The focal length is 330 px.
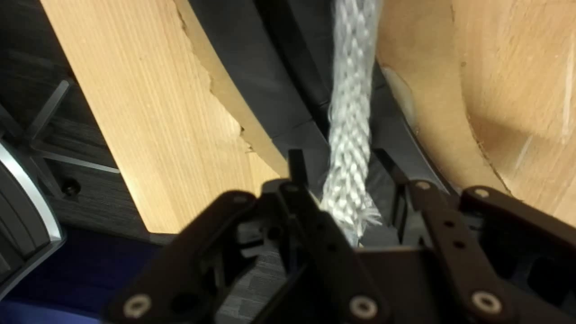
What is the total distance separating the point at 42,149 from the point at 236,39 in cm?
161.6

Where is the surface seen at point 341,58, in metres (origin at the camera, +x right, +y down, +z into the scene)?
(0.025, -0.048, 0.152)

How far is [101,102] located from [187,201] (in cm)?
13.0

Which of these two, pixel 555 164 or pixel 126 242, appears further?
pixel 126 242

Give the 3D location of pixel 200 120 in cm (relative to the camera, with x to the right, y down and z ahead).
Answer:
(-8.1, -4.0, 30.7)

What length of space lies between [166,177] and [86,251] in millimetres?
1699

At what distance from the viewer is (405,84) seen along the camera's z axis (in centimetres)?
24.9

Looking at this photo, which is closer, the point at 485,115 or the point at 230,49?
the point at 230,49

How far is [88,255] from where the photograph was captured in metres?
1.691

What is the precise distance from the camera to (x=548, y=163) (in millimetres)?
277

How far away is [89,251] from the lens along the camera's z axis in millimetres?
1712

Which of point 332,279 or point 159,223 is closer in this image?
point 332,279

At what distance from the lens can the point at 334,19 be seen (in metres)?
0.151

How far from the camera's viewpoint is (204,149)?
1.060ft

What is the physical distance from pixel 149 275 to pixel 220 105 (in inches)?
8.98

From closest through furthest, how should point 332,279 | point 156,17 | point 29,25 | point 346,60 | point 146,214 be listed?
point 332,279, point 346,60, point 156,17, point 146,214, point 29,25

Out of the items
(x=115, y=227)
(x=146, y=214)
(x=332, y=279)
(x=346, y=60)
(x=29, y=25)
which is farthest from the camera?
(x=115, y=227)

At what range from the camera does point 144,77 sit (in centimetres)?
29.4

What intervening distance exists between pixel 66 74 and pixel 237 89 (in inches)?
55.21

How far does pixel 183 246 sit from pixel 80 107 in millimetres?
1533

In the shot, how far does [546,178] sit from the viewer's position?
0.284 metres

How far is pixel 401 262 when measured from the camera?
9.2 centimetres

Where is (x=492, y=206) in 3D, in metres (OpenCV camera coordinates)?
(0.070, 0.015, 0.114)
